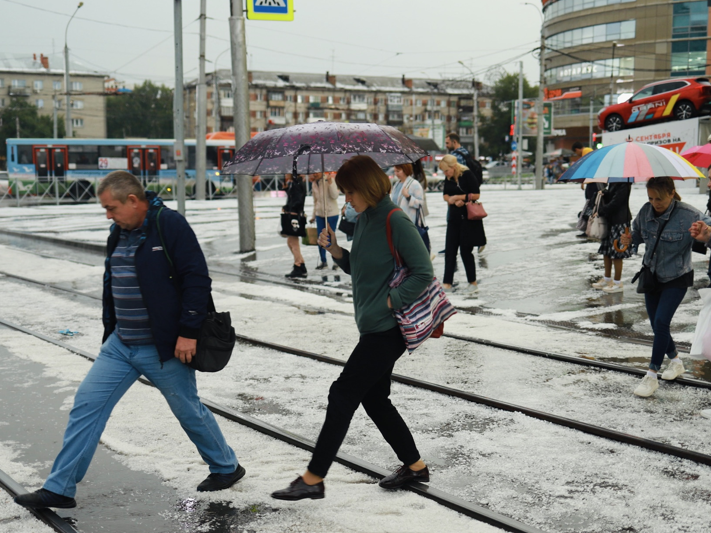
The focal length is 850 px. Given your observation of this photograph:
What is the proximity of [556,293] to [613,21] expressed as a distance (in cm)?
7643

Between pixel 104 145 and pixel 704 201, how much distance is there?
96.6ft

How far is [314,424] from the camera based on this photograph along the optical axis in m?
5.67

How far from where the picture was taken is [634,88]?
79358 millimetres

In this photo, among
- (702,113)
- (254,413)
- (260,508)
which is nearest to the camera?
(260,508)

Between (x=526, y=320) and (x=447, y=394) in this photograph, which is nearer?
(x=447, y=394)

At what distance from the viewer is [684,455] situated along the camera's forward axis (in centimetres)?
495

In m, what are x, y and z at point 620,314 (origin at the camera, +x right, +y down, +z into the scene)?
(2.98, 0.54, 9.55)

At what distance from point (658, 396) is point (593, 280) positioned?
5.75 m

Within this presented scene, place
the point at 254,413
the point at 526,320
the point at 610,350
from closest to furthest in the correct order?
the point at 254,413 < the point at 610,350 < the point at 526,320

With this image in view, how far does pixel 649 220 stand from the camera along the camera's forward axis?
6.35 m

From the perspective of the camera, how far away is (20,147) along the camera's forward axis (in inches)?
1590

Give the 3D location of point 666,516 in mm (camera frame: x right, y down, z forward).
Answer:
(1506, 1210, 4097)

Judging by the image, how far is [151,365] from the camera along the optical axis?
165 inches

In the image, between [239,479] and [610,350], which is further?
[610,350]

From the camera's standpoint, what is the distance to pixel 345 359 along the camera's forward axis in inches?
298

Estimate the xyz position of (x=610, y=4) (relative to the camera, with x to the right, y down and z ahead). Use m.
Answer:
(24.04, -24.74, 80.73)

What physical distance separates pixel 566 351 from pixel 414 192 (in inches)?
145

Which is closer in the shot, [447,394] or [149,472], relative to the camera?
[149,472]

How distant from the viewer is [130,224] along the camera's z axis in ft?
13.4

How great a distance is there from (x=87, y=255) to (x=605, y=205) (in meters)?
10.5

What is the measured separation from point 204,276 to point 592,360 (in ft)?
14.0

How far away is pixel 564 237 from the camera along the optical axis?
17.3m
